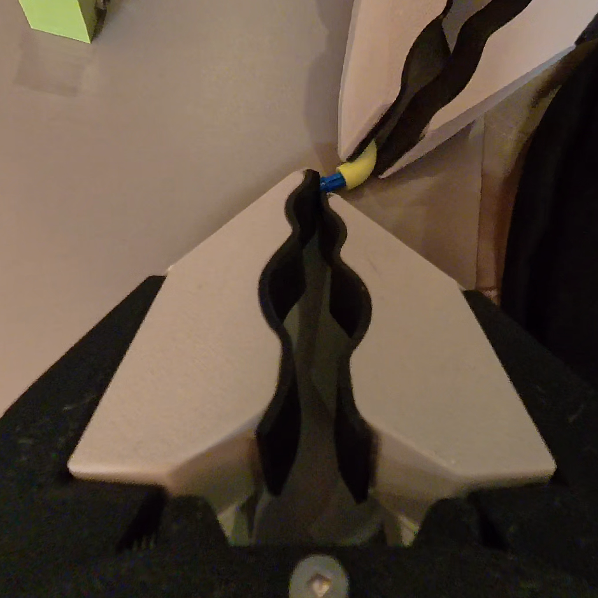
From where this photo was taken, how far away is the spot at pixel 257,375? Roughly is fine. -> 8cm
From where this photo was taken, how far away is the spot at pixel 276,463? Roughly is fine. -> 8cm
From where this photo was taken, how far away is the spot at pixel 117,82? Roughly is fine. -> 15cm
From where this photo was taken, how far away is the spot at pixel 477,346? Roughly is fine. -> 8cm
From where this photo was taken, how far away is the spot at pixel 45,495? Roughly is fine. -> 7cm
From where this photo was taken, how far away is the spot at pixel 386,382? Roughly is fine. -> 8cm
